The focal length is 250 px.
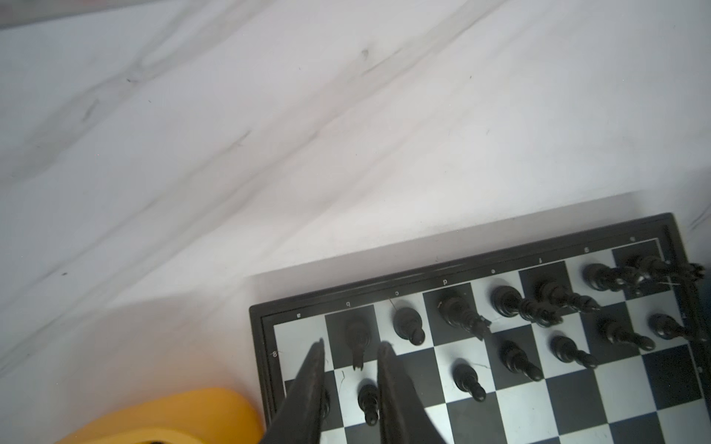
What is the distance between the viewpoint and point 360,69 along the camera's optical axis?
21.5 cm

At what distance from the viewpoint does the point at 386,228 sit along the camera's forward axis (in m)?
0.202

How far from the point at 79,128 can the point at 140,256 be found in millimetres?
116

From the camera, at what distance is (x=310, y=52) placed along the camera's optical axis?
217mm

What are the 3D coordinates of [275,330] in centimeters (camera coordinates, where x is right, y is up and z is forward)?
(-5.4, -7.5, 17.4)

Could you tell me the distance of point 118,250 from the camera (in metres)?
0.200

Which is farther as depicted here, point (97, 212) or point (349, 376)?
point (97, 212)

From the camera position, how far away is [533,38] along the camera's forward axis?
0.219 metres

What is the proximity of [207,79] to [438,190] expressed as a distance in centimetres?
21.5

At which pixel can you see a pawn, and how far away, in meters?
[367,402], 0.163 meters

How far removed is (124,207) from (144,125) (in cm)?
6.6

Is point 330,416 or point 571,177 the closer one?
point 330,416

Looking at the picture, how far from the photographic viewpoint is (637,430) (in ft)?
0.560

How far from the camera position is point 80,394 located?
189 mm

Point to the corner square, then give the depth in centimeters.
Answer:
(298, 338), 17.4 centimeters

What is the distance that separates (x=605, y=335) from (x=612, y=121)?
16.5cm

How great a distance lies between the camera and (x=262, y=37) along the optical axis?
21.8 cm

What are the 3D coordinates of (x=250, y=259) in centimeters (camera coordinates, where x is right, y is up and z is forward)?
(-8.1, -3.3, 19.9)
